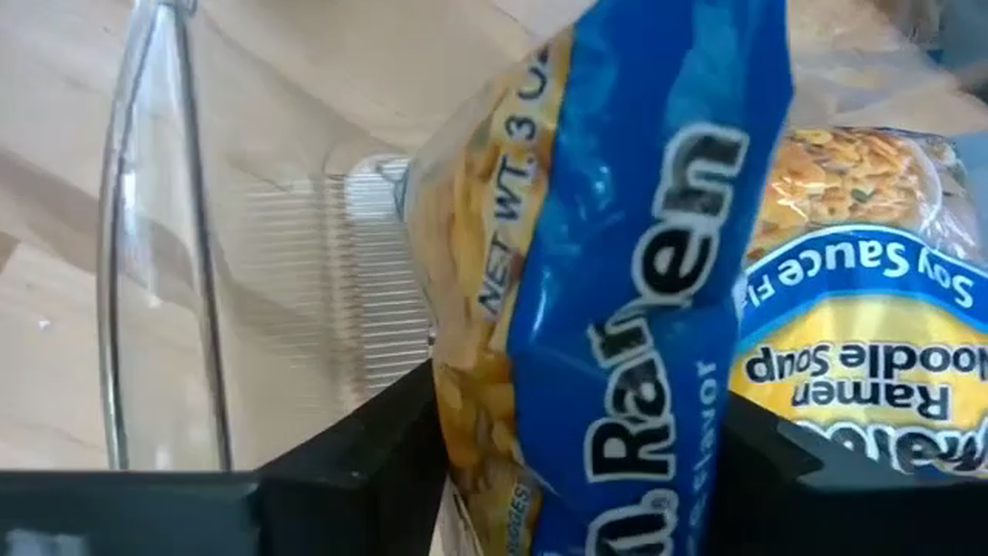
From the fingertips, the distance to the blue-and-yellow ramen packet @ <581, 192> comes to 0.063m.
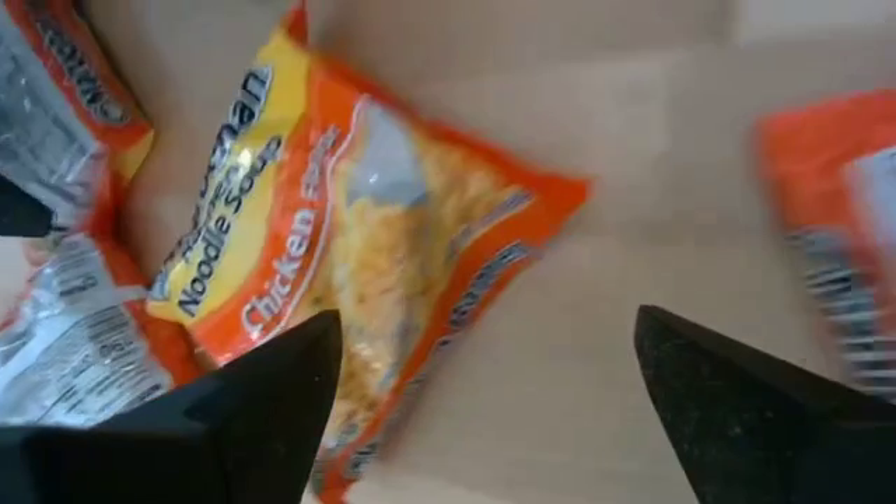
From the fingertips, the distance to the packet @ <368, 216> comes to 0.053m.
